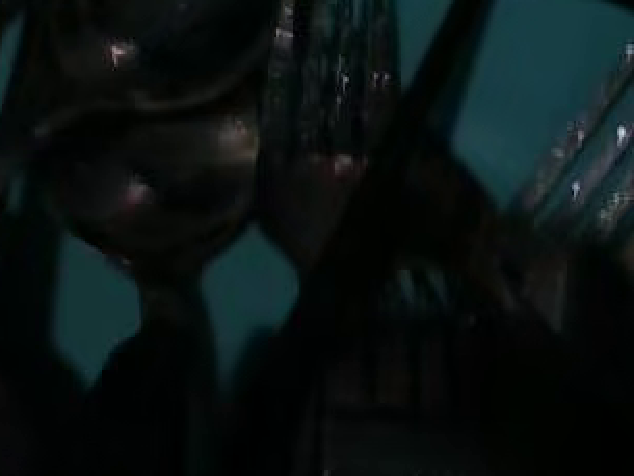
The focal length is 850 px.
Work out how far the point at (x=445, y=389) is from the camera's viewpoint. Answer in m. 0.098
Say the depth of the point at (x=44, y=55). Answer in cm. 15.3
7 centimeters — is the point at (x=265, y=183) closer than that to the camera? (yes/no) no
